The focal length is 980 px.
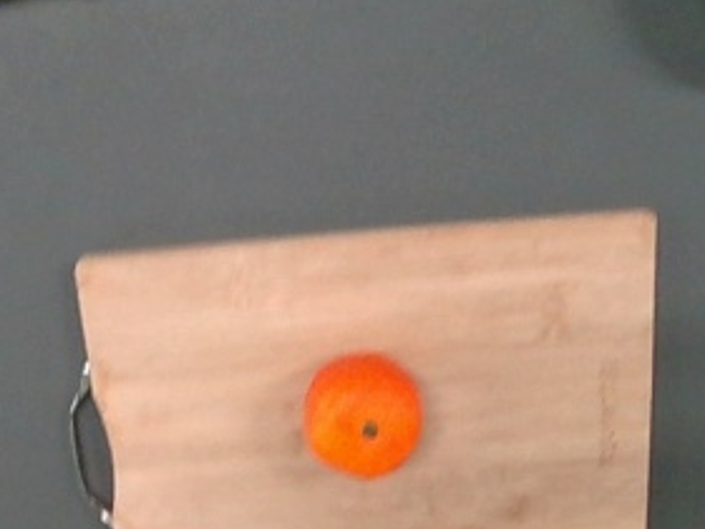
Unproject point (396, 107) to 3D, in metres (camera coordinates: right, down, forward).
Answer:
(0.024, -0.086, 0.557)

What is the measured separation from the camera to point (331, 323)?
1.846 feet

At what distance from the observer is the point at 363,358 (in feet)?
1.814

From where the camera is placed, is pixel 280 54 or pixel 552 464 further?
pixel 552 464

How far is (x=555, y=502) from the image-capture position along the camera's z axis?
595 mm

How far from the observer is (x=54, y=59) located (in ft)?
1.764

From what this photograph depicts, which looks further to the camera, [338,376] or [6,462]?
[6,462]

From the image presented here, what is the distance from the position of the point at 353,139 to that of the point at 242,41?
80 millimetres

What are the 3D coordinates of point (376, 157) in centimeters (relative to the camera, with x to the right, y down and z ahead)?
(1.3, -5.9, 56.1)

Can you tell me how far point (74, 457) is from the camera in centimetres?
58.1

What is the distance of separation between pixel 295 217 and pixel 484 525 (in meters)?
0.221

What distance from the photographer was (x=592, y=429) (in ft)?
1.927

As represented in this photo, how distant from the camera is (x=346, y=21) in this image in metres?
0.546

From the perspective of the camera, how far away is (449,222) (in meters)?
0.571

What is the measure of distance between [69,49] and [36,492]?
0.866 ft

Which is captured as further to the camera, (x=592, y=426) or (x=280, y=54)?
(x=592, y=426)

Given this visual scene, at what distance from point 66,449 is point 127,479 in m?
0.043

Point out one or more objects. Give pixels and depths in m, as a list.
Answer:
- orange (363, 414): 0.515 m
